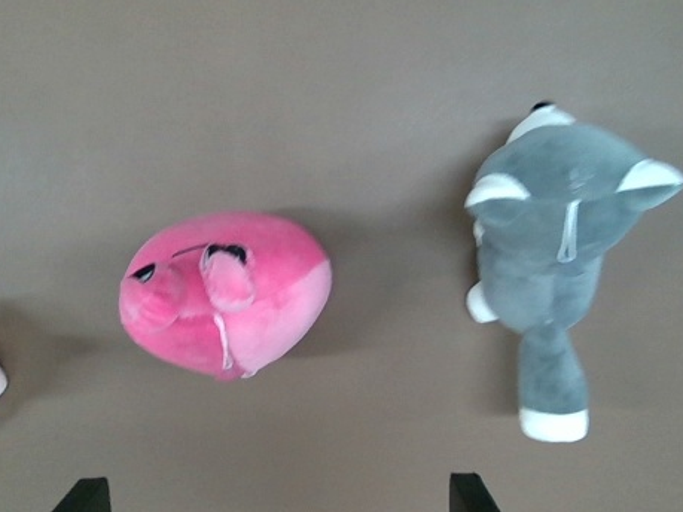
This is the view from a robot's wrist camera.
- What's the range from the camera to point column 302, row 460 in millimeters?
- Approximately 616 mm.
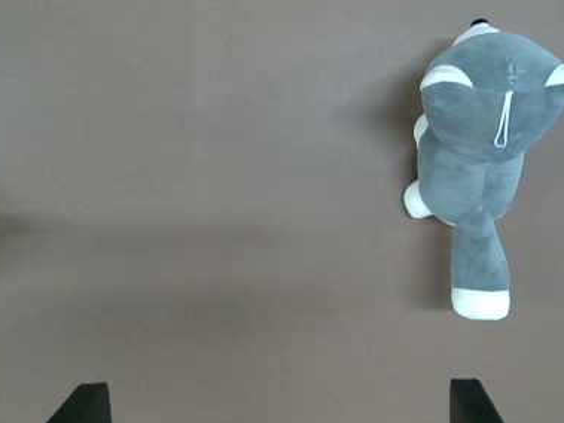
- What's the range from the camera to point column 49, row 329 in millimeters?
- Approximately 648 mm.
